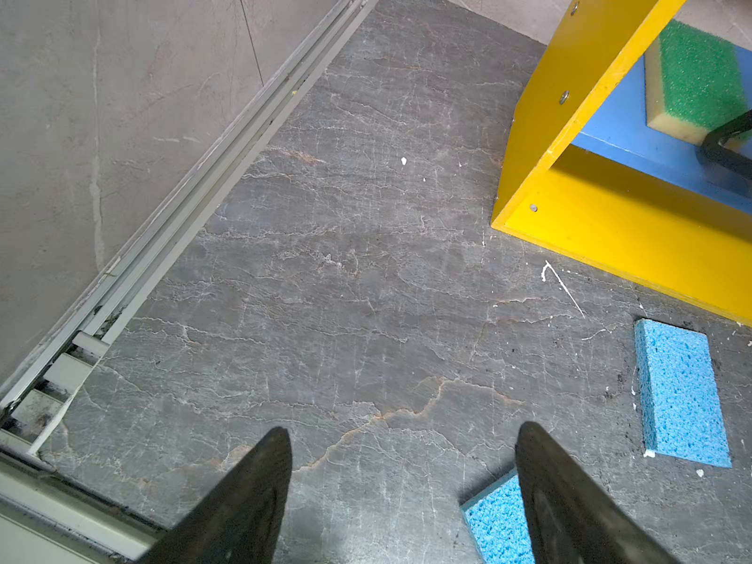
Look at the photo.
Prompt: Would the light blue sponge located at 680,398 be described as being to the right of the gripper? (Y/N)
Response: Y.

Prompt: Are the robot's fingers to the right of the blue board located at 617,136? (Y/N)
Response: N.

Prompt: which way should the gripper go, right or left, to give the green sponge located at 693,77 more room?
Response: Left.

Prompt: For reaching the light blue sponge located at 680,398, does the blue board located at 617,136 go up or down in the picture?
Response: Down.

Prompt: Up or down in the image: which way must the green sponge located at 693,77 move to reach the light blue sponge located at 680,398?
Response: Down.

